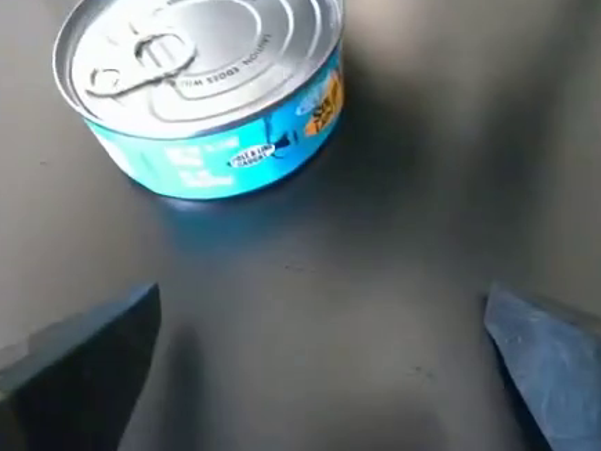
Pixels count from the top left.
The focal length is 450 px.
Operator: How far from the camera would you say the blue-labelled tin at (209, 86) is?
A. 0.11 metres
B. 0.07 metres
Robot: A
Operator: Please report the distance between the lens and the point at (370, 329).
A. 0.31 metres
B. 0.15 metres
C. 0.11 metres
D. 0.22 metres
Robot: C
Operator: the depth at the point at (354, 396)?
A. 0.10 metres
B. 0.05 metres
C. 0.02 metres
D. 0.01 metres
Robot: A
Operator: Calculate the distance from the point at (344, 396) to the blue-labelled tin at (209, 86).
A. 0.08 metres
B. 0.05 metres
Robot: A
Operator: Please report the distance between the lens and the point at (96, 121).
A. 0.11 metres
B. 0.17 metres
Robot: A
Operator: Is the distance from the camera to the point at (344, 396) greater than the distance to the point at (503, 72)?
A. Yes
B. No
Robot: B
